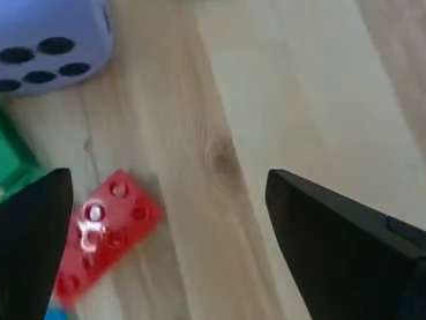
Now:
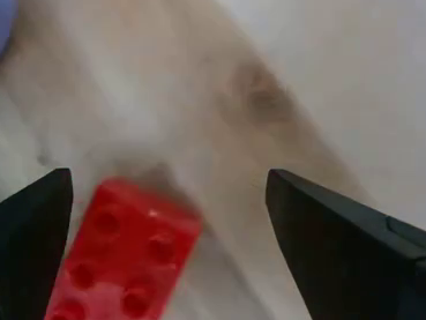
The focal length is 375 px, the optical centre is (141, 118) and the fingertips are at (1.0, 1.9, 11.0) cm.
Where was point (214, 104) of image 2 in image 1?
[197, 153]
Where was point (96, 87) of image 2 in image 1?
[136, 121]
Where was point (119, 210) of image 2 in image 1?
[123, 187]
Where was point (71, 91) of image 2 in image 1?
[120, 117]
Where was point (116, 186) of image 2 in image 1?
[127, 175]
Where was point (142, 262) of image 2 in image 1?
[125, 218]
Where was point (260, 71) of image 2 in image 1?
[228, 144]
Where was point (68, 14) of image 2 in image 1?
[136, 74]
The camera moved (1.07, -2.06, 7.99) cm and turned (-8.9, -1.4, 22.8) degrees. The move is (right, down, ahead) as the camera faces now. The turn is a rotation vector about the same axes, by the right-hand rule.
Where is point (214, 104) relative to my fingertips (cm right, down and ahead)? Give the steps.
Match in image 1: (197, 153)
Lens distortion: small
With the camera's turn undone = (197, 153) rotated by (8.9, 1.4, -22.8) degrees = (204, 70)
Shift in y = 70 - 104 = -34 px
Pixels from centre = 70 - 118 = -48 px
Depth = (focal length × move down - pixels from centre × move ahead) / shift = (375 × (-2.06) - (-48) × 7.99) / (-34) = (-772.5 - (-383.52)) / (-34) = -388.98 / (-34) = 11.4 cm
Right of the camera = (x - centre x) × depth / focal length = (214 - 141) × 11.4 / 375 = 2.2 cm
Down from the camera = (y - centre y) × depth / focal length = (104 - 118) × 11.4 / 375 = -0.4 cm
From the fingertips = (right, down, depth) - fingertips = (2.2, -0.4, 11.4) - (1.0, 1.9, 11.0) = (1.2, -2.3, 0.4) cm
If I closed now, would that point be between the fingertips? no
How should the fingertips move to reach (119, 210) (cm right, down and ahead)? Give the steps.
Match in image 1: (123, 187)
Lens distortion: small
With the camera's turn undone = (123, 187) rotated by (8.9, 1.4, -22.8) degrees = (149, 129)
Shift in y = 129 - 210 = -81 px
Pixels from centre = 129 - 118 = 11 px
Depth = (focal length × move down - pixels from centre × move ahead) / shift = (375 × (-2.06) - 11 × 7.99) / (-81) = (-772.5 - 87.89) / (-81) = -860.39 / (-81) = 10.6 cm
Right of the camera = (x - centre x) × depth / focal length = (119 - 141) × 10.6 / 375 = -0.6 cm
Down from the camera = (y - centre y) × depth / focal length = (210 - 118) × 10.6 / 375 = 2.6 cm
From the fingertips = (right, down, depth) - fingertips = (-0.6, 2.6, 10.6) - (1.0, 1.9, 11.0) = (-1.6, 0.7, -0.4) cm
If I closed now, would that point be between the fingertips? yes
